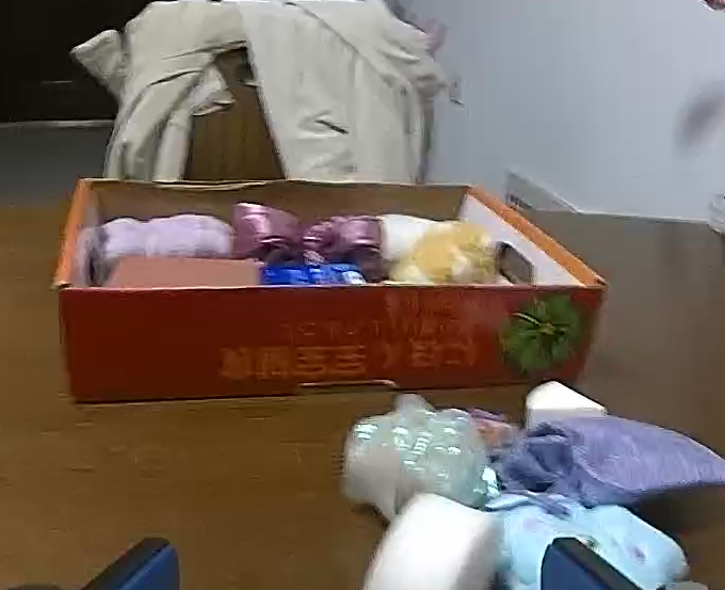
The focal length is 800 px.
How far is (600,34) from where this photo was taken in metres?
1.442

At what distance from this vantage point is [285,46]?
4.203 ft

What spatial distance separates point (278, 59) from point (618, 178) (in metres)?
0.646

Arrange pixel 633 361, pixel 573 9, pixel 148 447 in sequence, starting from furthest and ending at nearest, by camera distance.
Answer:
1. pixel 573 9
2. pixel 633 361
3. pixel 148 447

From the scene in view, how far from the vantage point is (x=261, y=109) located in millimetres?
1299

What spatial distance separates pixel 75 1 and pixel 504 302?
4.658 m

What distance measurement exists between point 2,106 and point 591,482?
16.094ft

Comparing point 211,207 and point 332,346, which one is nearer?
point 332,346

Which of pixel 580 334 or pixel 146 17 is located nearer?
pixel 580 334

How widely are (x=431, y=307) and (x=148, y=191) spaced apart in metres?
0.276

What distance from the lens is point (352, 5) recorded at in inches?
51.37

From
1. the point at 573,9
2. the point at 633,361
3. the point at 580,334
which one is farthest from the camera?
the point at 573,9

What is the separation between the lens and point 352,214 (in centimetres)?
66.6

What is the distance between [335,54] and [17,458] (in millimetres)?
1047

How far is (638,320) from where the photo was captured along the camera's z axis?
2.086 feet

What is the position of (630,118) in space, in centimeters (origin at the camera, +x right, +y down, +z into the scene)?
(48.1, -32.3, 136.1)

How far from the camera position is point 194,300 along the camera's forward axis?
0.421 metres

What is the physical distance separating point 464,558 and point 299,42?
1.149m

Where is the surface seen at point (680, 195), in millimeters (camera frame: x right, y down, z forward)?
(521, -169, 1234)

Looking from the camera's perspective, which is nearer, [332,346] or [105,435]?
[105,435]

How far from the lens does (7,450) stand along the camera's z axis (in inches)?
15.01

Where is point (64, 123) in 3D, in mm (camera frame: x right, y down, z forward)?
(-1818, -1073, 4584)

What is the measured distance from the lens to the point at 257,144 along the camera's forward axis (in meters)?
1.309
